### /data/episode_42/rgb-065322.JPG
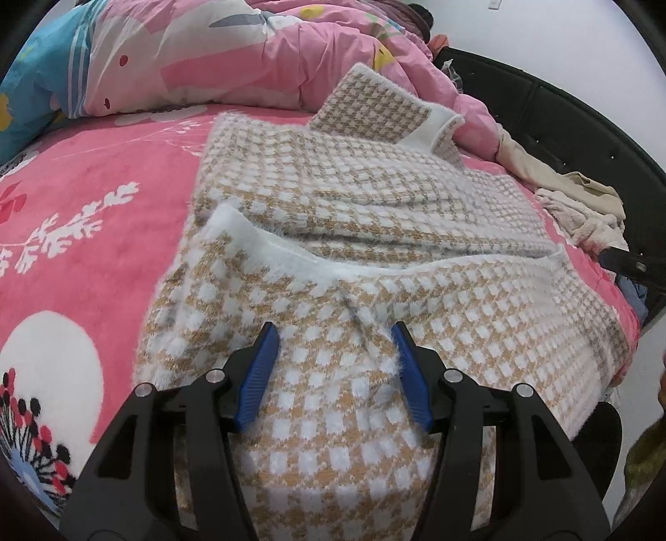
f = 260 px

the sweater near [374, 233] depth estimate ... 5.9 inches.
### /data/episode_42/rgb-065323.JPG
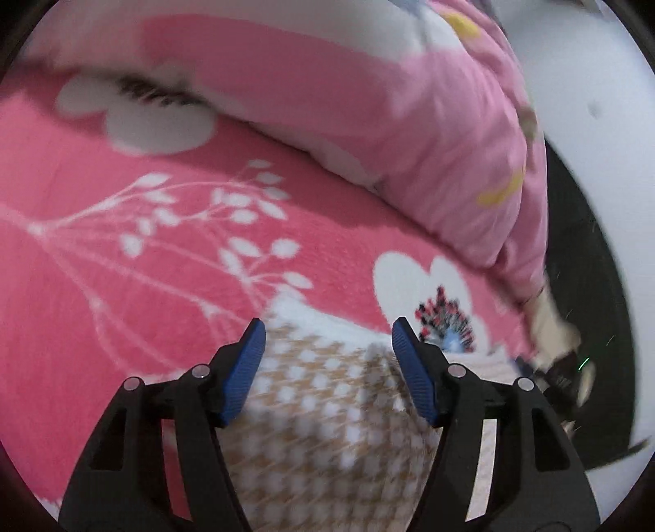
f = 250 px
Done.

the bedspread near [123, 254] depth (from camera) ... 4.2 inches.
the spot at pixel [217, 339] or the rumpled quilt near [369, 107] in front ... The spot at pixel [217, 339].
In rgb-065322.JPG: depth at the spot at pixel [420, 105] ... 10.1 inches.
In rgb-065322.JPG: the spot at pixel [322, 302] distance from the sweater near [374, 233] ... 2.2 inches.
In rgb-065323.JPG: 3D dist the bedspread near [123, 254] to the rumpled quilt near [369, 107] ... 7.0 inches.
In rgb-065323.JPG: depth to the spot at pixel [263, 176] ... 7.5 inches.
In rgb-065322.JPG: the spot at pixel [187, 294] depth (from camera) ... 3.8 inches.
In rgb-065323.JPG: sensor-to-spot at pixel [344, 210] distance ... 9.3 inches.
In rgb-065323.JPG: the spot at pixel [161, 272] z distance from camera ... 4.6 inches.
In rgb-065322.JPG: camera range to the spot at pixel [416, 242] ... 6.2 inches.
